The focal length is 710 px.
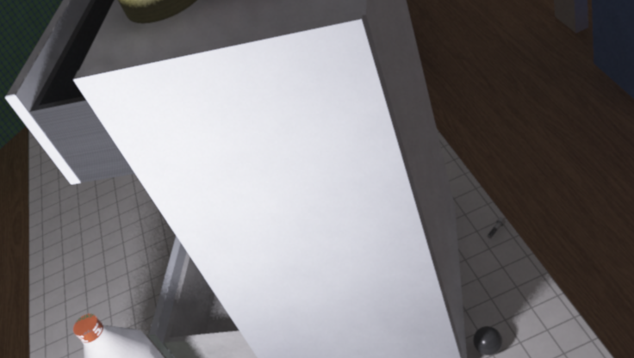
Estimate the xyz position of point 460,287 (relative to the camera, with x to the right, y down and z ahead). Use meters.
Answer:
(0.215, 0.162, 1.075)

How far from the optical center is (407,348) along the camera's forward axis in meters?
0.947

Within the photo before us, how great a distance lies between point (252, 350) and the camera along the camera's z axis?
3.223 feet

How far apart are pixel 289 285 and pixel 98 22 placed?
1.290ft

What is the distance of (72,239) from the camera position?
56.37 inches

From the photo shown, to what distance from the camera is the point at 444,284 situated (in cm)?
87.0

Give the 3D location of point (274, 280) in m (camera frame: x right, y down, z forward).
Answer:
(-0.051, 0.122, 0.859)

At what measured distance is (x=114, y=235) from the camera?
140.4 cm

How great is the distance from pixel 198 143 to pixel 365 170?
16.8cm

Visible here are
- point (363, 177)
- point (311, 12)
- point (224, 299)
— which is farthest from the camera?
point (224, 299)

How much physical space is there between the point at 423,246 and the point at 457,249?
0.355m

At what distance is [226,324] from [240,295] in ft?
0.922

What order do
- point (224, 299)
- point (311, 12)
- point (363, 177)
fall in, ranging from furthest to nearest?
1. point (224, 299)
2. point (363, 177)
3. point (311, 12)

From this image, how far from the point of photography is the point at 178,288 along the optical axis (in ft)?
3.584

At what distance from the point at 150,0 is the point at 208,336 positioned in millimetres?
520

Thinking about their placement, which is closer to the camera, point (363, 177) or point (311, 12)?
point (311, 12)

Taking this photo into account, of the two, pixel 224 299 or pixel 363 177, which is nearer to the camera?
pixel 363 177

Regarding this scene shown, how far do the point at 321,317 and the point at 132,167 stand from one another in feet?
1.065

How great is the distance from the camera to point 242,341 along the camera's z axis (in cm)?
100.8

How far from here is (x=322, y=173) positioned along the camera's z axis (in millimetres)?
721

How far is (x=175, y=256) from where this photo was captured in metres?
1.107

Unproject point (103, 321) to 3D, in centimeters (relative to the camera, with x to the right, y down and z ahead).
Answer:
(-37.5, 25.1, 125.3)
